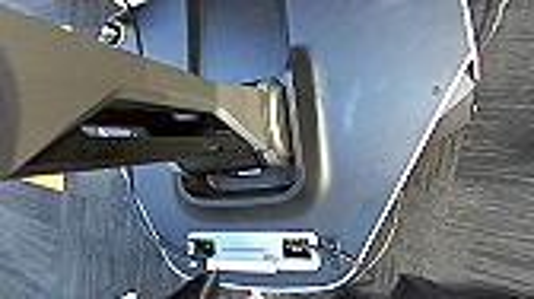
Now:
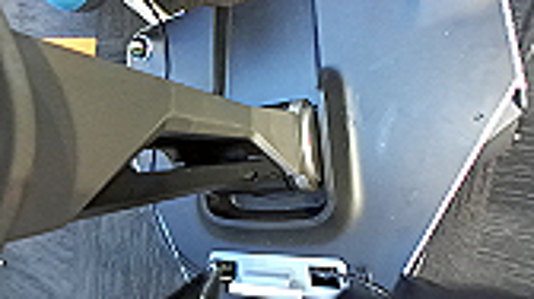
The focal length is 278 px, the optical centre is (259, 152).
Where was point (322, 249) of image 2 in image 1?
[294, 223]
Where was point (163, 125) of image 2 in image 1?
[116, 91]
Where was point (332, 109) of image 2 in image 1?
[300, 87]
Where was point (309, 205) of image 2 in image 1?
[282, 182]
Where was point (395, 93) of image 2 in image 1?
[360, 71]
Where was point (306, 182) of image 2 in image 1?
[274, 157]
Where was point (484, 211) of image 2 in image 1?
[452, 185]
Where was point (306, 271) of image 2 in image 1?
[280, 245]
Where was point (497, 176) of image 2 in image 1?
[463, 151]
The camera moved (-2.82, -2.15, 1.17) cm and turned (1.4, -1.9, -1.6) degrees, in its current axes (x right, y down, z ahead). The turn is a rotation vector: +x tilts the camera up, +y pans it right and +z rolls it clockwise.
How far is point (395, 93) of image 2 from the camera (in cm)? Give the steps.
Same point in image 1: (360, 71)
Lens distortion: small
Without the rotation = (360, 71) rotated by (-1.4, 1.9, 1.6) degrees = (372, 80)
Parallax in x = 372 - 395 = -23 px
Pixels from centre = 372 - 259 = 113 px
Depth = (focal length * move right - pixels from centre * move ahead) / parallax = (278 * (-2.82) - 113 * 1.17) / (-23) = (-783.96 - 132.21) / (-23) = -916.17 / (-23) = 39.8 cm
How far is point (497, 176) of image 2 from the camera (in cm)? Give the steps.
Same point in image 1: (463, 151)
Lens distortion: small
Without the rotation = (463, 151) rotated by (-1.4, 1.9, 1.6) degrees = (477, 164)
Parallax in x = 477 - 497 = -20 px
Pixels from centre = 477 - 259 = 218 px
Depth = (focal length * move right - pixels from centre * move ahead) / parallax = (278 * (-2.82) - 218 * 1.17) / (-20) = (-783.96 - 255.06) / (-20) = -1039.02 / (-20) = 52.0 cm
